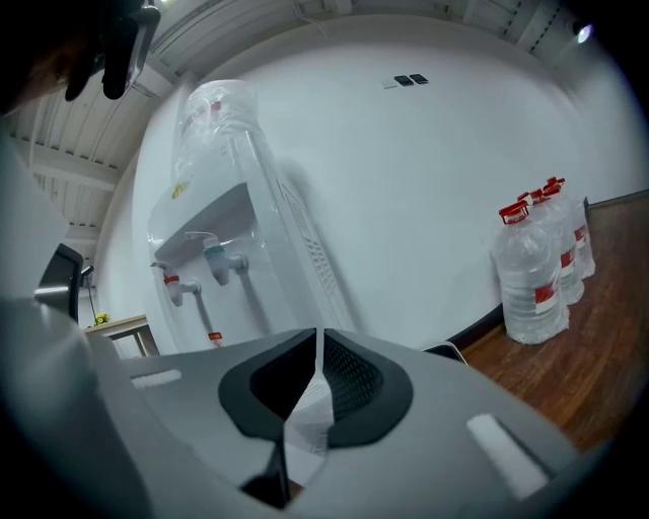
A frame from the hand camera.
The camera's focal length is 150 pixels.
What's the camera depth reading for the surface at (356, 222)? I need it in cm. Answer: 52.6 cm from the camera.
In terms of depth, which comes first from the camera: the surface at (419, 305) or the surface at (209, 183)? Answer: The closer one is the surface at (209, 183).
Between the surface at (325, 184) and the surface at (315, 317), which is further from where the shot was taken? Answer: The surface at (325, 184) is deeper.
